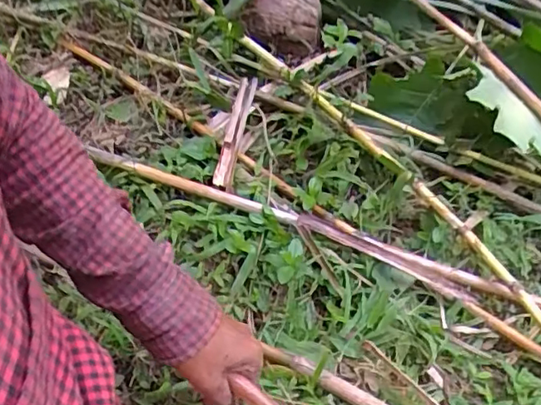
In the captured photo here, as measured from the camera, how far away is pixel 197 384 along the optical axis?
1.467 feet

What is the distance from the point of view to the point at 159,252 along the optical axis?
42.9cm

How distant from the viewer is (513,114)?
2.516 ft

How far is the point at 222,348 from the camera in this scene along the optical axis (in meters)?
0.444

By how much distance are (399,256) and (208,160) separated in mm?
290

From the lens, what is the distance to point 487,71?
812mm

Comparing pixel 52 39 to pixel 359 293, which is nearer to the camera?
pixel 359 293

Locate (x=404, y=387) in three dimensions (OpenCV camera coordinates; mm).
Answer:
(145, 202, 601)

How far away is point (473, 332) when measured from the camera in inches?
25.45

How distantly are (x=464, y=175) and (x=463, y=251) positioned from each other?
0.131 metres

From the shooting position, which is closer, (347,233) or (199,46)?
(347,233)

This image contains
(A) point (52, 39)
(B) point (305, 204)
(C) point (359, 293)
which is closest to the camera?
(C) point (359, 293)

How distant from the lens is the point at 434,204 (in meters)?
0.736

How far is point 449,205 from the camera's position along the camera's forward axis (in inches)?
29.63

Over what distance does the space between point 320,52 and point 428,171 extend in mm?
325

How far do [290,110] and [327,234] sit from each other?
0.249 metres

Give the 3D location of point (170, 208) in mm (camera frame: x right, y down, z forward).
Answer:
(-128, 8, 725)

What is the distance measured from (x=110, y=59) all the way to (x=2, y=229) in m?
0.784

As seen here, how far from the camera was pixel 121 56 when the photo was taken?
935mm

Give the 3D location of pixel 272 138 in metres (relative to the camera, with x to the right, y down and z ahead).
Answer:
(0.003, -0.092, 0.818)

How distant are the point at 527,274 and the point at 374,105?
0.336m

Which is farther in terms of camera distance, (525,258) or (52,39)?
(52,39)

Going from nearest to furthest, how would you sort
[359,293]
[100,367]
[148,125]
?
[100,367]
[359,293]
[148,125]
